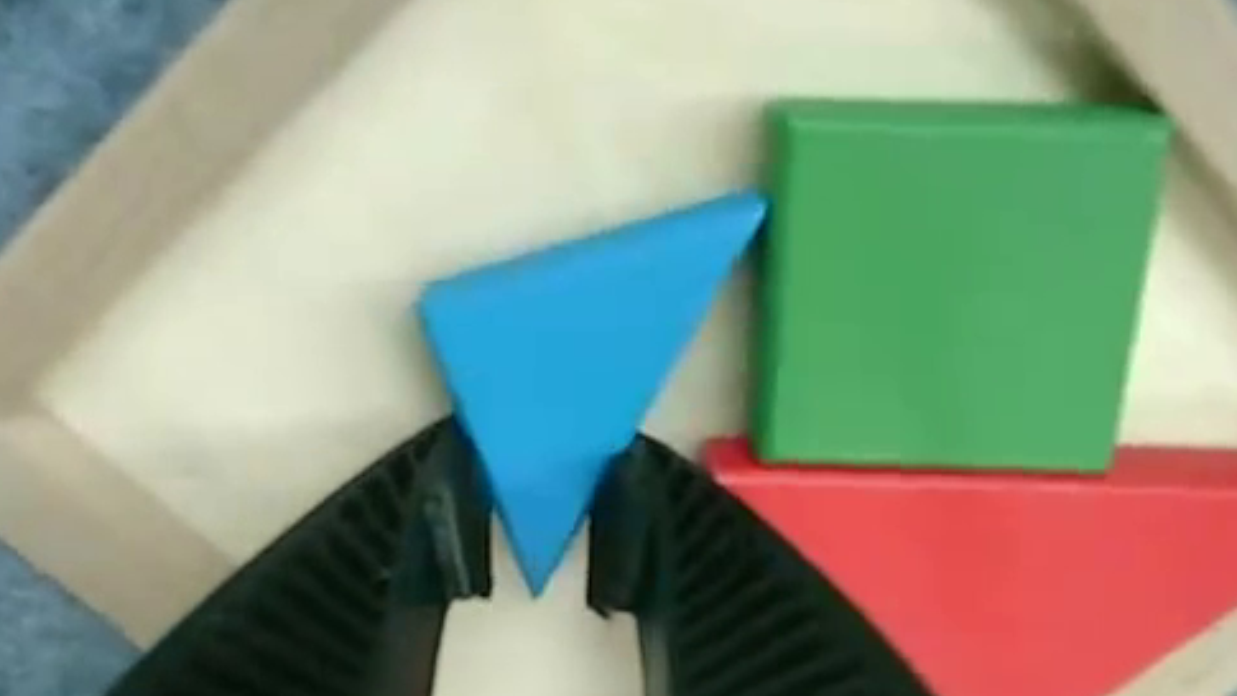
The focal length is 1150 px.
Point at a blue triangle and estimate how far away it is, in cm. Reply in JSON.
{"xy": [559, 340], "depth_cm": 10.8}
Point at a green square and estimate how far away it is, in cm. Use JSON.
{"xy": [957, 246], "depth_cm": 10.3}
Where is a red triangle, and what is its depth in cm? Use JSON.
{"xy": [1029, 590], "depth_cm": 11.5}
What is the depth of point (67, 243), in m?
0.11
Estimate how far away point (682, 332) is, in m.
0.11
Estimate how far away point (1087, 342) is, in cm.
10.6
